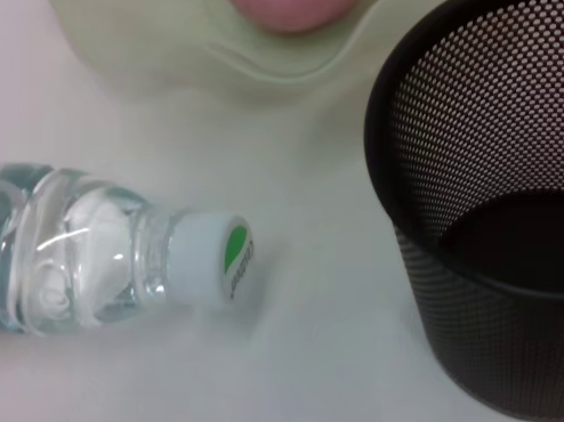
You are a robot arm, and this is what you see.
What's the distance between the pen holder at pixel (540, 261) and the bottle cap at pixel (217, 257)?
approx. 10.8 cm
